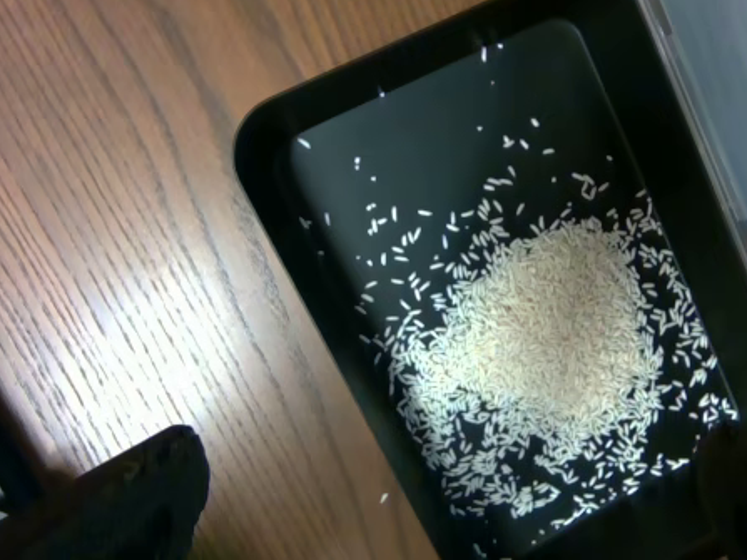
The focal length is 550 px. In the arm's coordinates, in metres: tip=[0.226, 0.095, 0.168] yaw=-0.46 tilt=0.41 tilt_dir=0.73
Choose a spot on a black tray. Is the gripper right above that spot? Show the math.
Black tray: at (572, 74)
Spot straight below the gripper: (389, 303)
Offset right in the picture ≈ 0.090 m
Offset up in the picture ≈ 0.114 m
Picture right, in the arm's axes = (cos(yaw), sin(yaw)) = (cos(-0.46), sin(-0.46)) = (0.896, -0.444)
Picture up, in the arm's axes = (-sin(yaw), cos(yaw)) = (0.444, 0.896)
Move = offset right × picture right + offset up × picture up = 0.090 × (0.896, -0.444) + 0.114 × (0.444, 0.896) = (0.131, 0.062) m
Goal = tip + move = (0.226, 0.095) + (0.131, 0.062) = (0.357, 0.157) m
Distance to move = √(0.131² + 0.062²) = 0.145 m
Lined up (within 0.02 m)? 0.145 ≥ 0.02, so no
